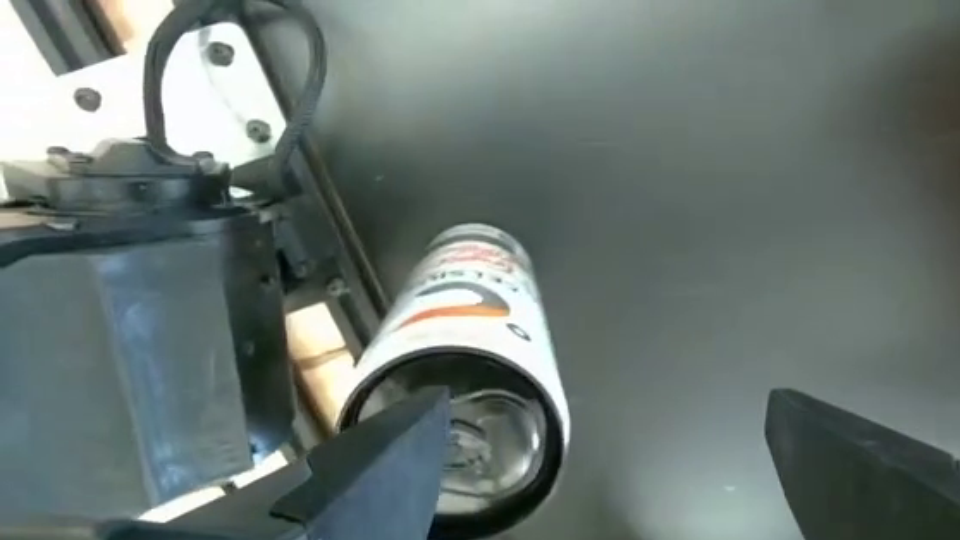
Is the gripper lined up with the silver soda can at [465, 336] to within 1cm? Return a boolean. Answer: False
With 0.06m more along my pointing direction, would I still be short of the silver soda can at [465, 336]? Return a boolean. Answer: False
